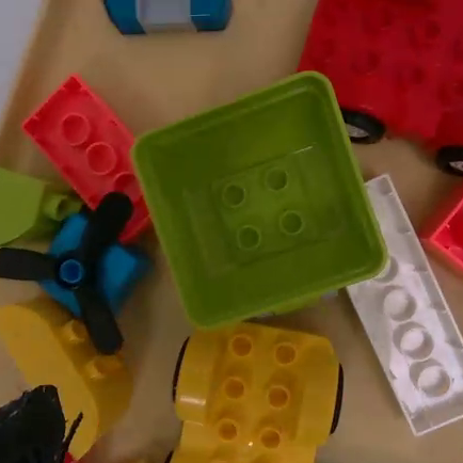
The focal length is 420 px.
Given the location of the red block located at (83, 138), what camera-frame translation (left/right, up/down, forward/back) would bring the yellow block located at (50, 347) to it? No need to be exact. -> Right 6 millimetres, up 82 millimetres, forward 15 millimetres
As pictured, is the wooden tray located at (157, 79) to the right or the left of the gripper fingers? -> Left
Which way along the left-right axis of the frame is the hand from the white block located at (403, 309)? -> Left
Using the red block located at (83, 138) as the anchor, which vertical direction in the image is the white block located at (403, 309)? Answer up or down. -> Down
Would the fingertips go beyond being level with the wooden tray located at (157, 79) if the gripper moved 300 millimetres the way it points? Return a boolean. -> True
